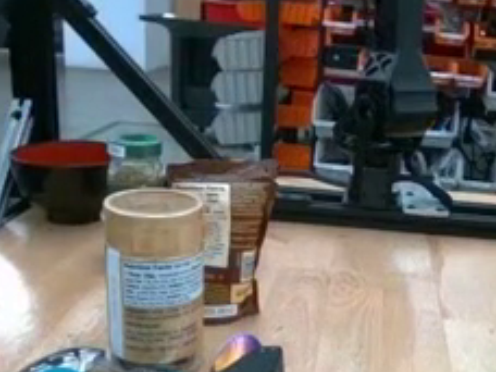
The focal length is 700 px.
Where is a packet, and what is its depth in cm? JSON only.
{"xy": [233, 183], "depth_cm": 49.6}
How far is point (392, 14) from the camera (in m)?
0.692
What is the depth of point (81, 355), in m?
0.440
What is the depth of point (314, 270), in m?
0.637
